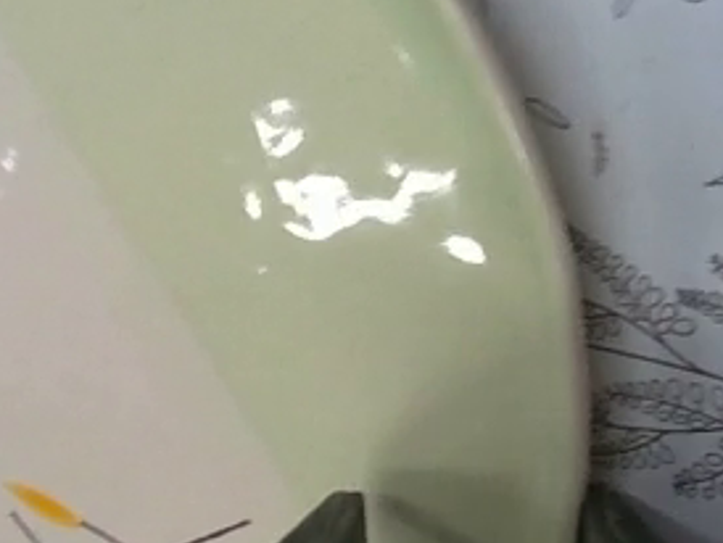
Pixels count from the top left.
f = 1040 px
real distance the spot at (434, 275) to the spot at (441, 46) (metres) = 0.030
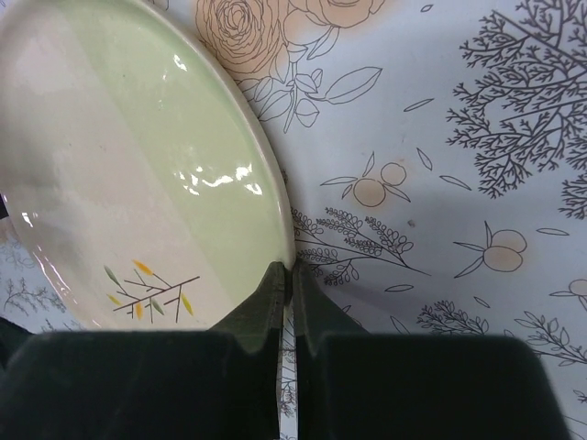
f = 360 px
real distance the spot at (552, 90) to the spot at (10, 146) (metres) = 0.266
